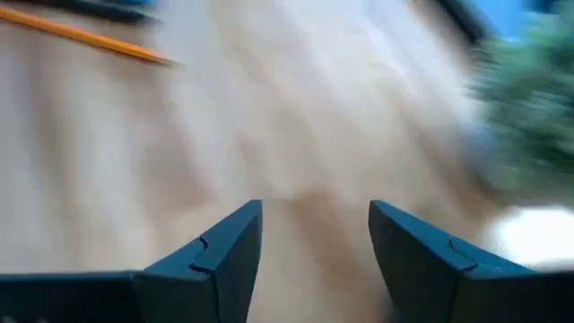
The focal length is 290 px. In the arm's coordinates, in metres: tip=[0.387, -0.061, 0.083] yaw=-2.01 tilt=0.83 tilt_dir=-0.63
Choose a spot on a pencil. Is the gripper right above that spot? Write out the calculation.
Pencil: pixel (90, 36)
Where the gripper would land: (278, 250)
Gap right in the picture ≈ -0.150 m
Gap up in the picture ≈ 0.147 m
Picture right, in the arm's axes = (cos(yaw), sin(yaw)) = (cos(-2.01), sin(-2.01)) = (-0.425, -0.905)
Picture up, in the arm's axes = (-sin(yaw), cos(yaw)) = (0.905, -0.425)
Move = gap right × picture right + gap up × picture up = -0.150 × (-0.425, -0.905) + 0.147 × (0.905, -0.425) = (0.197, 0.073) m
Goal = tip + move = (0.387, -0.061) + (0.197, 0.073) = (0.584, 0.012) m
Distance to move = √(0.197² + 0.073²) = 0.210 m
Lined up (within 0.02 m)? 0.210 ≥ 0.02, so no
